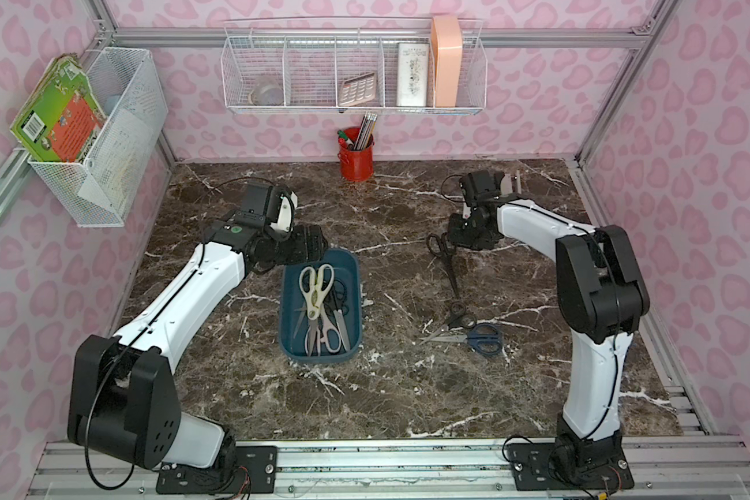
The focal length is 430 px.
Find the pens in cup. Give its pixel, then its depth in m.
(367, 129), 1.139 m
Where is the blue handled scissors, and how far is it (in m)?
(459, 327), 0.916 m
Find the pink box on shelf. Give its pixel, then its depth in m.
(447, 41), 0.826 m
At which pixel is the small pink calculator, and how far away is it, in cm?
(357, 90), 96.1 cm
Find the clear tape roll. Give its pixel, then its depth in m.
(264, 95), 0.945 m
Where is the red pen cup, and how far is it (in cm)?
(355, 165), 117.4 cm
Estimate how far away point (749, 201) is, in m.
0.77
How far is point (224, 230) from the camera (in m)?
0.62
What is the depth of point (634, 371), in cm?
85.6
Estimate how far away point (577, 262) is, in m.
0.56
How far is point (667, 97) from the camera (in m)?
0.96
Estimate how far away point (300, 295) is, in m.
0.94
